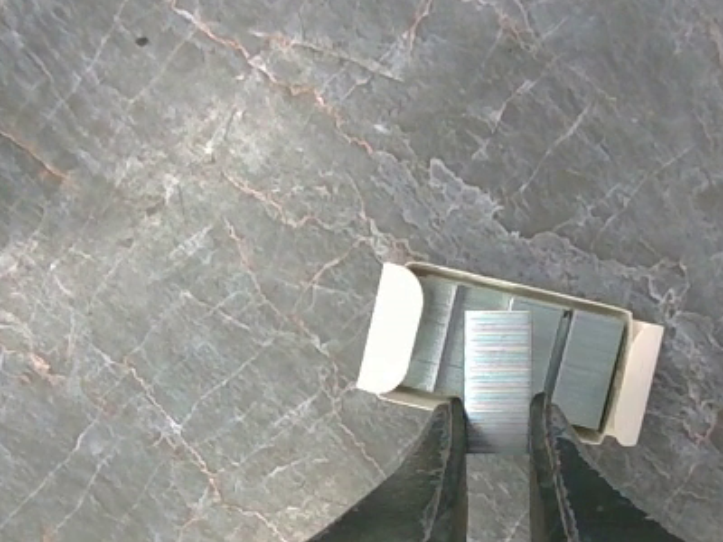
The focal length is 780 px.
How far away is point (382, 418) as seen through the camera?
0.19 metres

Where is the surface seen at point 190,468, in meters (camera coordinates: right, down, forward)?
(-0.041, 0.048, 0.197)

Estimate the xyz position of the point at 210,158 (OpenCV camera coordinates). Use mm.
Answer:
(-34, -26, 197)

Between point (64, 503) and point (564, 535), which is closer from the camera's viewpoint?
point (564, 535)

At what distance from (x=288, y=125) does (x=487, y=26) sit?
5.3cm

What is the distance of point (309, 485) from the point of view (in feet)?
0.64

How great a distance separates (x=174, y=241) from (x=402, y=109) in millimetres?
63

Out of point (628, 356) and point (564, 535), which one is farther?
point (628, 356)

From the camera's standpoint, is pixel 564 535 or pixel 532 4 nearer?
pixel 564 535

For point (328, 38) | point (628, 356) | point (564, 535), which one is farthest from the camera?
point (328, 38)

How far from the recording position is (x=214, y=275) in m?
0.20

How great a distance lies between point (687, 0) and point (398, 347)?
110 mm

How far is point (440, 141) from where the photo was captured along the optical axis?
191 mm

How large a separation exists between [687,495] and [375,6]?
143 mm

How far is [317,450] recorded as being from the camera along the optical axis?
194 mm

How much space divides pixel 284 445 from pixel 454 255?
2.45 inches

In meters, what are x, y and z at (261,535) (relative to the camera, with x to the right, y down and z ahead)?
(-0.024, 0.065, 0.196)

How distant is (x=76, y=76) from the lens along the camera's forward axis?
0.20 metres

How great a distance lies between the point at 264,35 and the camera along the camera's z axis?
195 mm

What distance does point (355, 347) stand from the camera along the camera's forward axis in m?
0.19

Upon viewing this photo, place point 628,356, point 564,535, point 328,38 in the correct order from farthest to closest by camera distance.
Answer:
point 328,38 → point 628,356 → point 564,535

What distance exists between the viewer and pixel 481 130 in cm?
19.0

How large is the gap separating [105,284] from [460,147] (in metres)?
0.09
